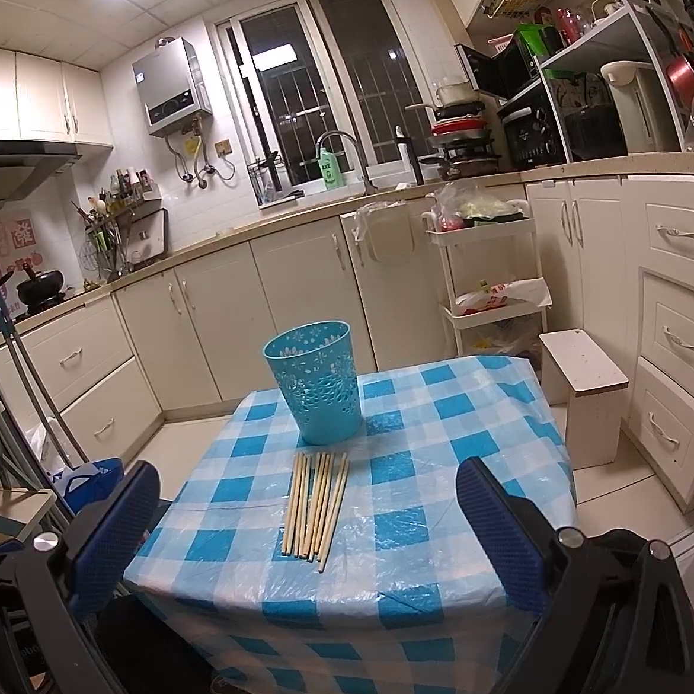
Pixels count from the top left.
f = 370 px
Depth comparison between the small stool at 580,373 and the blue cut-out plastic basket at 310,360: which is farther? The small stool is deeper.
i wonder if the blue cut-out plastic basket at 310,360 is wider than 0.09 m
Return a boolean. True
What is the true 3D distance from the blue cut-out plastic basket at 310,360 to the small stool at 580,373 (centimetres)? approx 74.9 cm
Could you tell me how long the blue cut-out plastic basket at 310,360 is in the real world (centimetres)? My estimate is 19.5 cm.
